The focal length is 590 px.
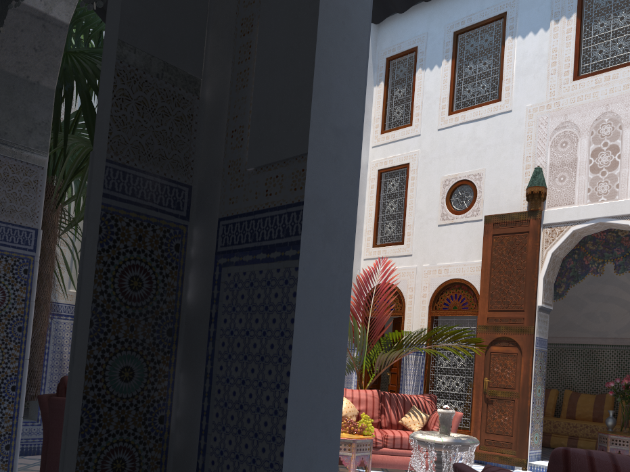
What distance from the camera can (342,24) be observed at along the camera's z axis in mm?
1235

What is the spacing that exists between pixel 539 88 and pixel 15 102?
17.0ft

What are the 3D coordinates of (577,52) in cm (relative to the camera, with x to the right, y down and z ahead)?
(252, -173, 602)

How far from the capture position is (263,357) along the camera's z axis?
1.32m

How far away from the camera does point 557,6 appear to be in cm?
629

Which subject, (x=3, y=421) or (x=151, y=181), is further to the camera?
(x=3, y=421)

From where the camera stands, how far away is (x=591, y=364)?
7.33 metres

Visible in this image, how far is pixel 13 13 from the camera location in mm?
2386

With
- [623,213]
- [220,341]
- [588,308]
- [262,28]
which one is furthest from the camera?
[588,308]

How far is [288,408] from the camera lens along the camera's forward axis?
1.03 m

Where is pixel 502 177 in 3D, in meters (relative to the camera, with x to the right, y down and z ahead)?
(1.93, -0.59, 6.27)

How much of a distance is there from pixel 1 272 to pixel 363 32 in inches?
68.3

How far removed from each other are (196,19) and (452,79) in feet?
18.7

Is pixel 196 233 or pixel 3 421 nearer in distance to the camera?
pixel 196 233

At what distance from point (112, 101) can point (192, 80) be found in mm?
256

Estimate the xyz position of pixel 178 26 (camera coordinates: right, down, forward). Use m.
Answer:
(-0.36, -0.55, 1.70)

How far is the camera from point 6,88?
2.38 metres

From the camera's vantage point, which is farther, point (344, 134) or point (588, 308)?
point (588, 308)

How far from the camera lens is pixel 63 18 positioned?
2.50m

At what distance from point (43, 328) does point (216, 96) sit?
7.63 ft

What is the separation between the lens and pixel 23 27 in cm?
241

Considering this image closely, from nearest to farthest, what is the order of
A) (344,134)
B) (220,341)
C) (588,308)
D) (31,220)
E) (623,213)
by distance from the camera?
(344,134) → (220,341) → (31,220) → (623,213) → (588,308)

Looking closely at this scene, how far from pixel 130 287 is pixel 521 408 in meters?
4.86
